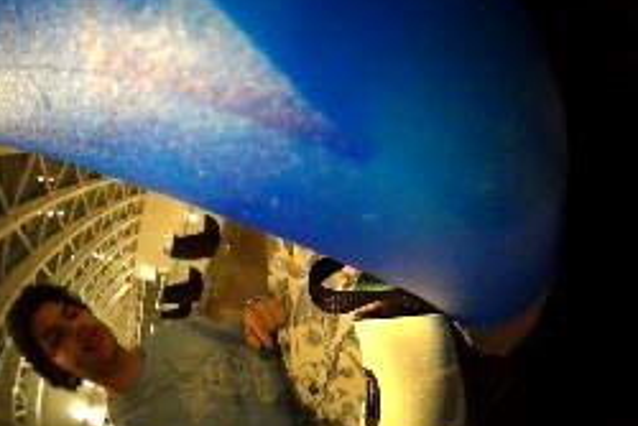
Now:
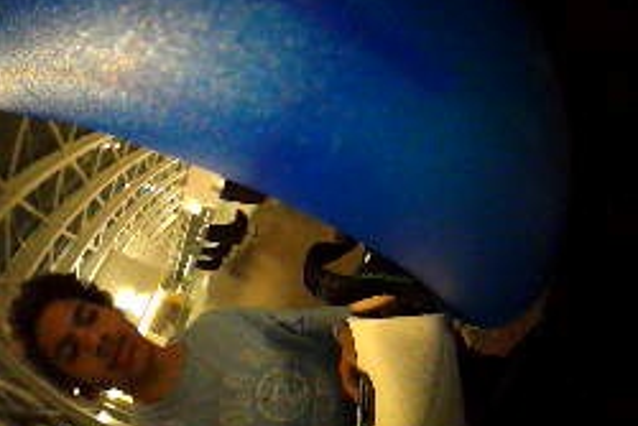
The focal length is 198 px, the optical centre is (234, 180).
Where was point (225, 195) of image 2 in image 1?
[177, 253]
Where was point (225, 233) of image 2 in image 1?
[183, 293]
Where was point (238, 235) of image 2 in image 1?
[196, 294]
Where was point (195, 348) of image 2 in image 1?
[152, 350]
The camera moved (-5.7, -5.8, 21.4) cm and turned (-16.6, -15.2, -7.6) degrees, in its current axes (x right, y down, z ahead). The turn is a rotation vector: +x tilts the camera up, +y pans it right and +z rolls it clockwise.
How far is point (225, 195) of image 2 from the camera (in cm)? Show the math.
Same point in image 1: (177, 253)
Lens distortion: small
Without the rotation = (177, 253) rotated by (16.6, 15.2, 7.6) degrees = (228, 187)
Parallax in y = 187 − 195 = -8 px, too small to triangulate
Depth by eye ≈ 318.6 cm
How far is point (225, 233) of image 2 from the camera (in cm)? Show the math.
Same point in image 1: (183, 293)
Lens distortion: too large to triangulate
Depth by eye ≈ 423.9 cm
